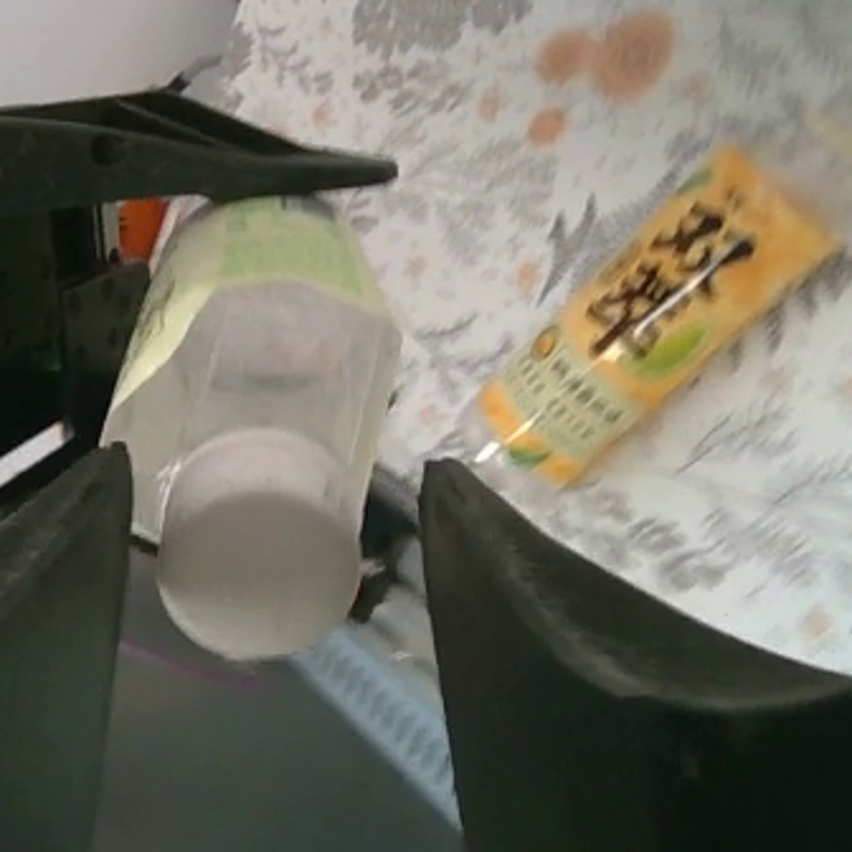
**Suppose this picture is shown in an ordinary, unmirrored preview. Does the white bottle cap at pixel (259, 541) appear on the left or right side of the amber bottle at pixel (663, 313)? Return JSON.**
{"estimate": "left"}

**If the image were rotated 180 degrees in its own plane, which side of the white bottle cap at pixel (259, 541) would the amber bottle at pixel (663, 313) be on, left or right? Return JSON.**
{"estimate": "left"}

**Is `depth(the white bottle cap at pixel (259, 541)) - depth(the amber bottle at pixel (663, 313))` positive or negative? Return JSON.**
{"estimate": "negative"}

